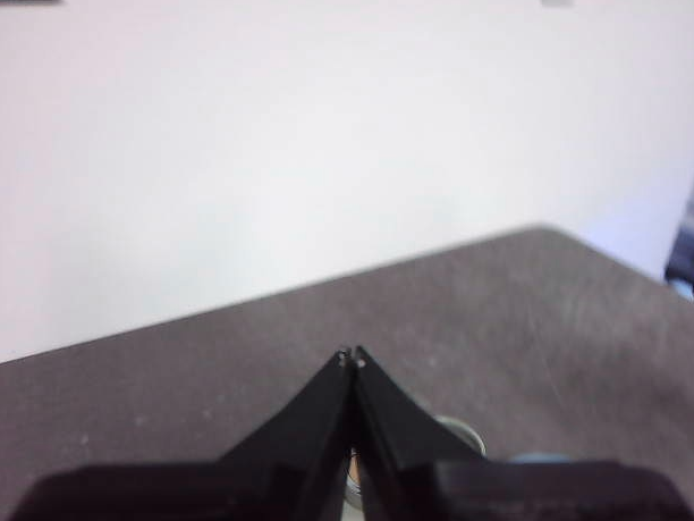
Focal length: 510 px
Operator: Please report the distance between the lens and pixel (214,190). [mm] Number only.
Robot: 812
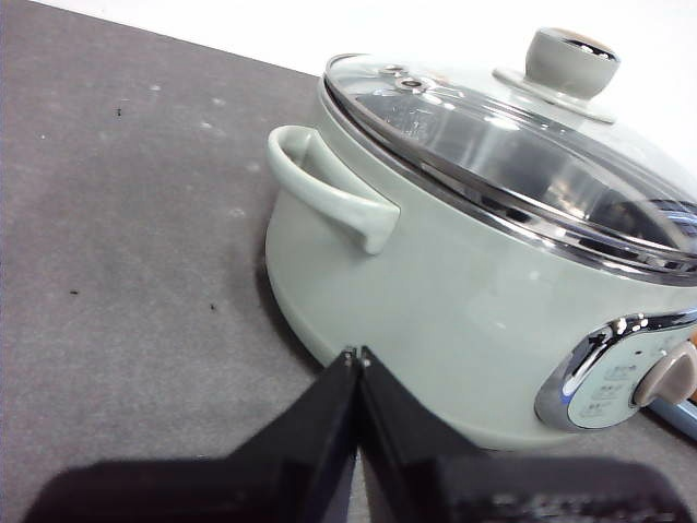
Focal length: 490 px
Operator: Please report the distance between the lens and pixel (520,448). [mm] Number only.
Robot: 250
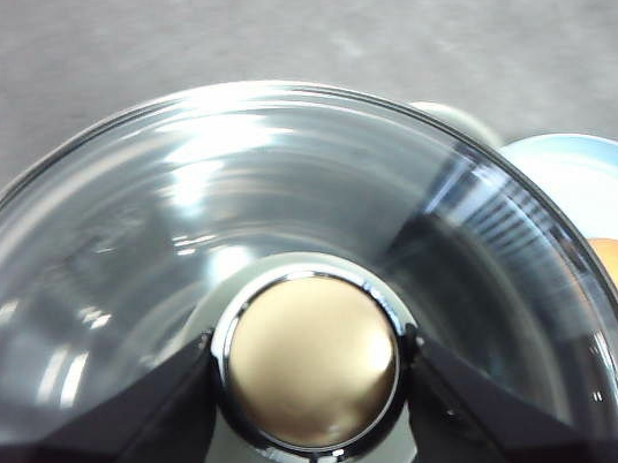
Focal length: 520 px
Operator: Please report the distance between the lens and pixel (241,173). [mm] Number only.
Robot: 180
